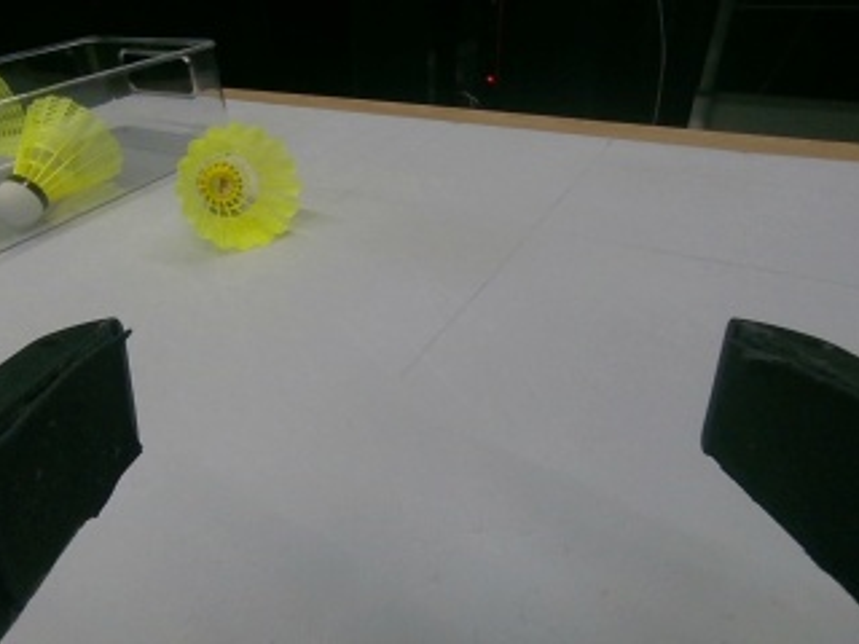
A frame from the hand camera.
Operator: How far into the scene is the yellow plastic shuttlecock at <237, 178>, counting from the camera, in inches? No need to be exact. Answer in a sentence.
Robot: The picture puts the yellow plastic shuttlecock at <237, 178> at a depth of 12 in.
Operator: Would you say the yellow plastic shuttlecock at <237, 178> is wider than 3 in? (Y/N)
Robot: N
